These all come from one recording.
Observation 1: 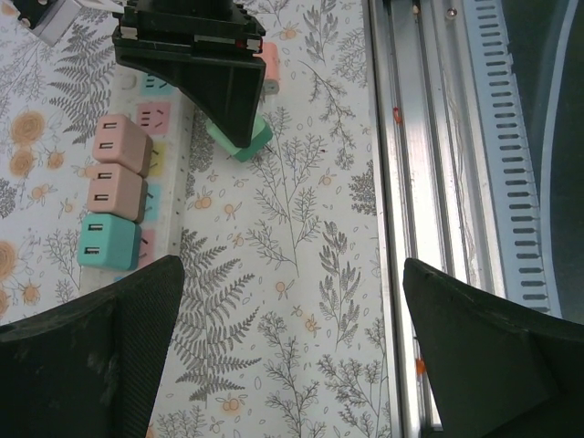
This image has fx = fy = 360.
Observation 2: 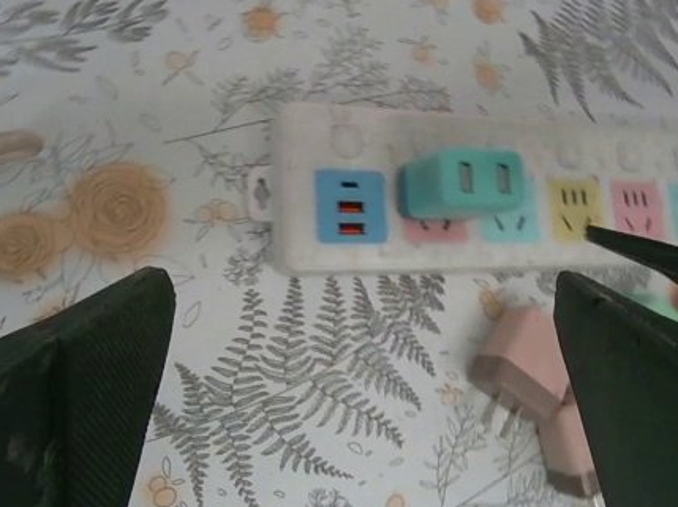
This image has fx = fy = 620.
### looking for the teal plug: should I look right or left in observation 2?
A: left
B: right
B

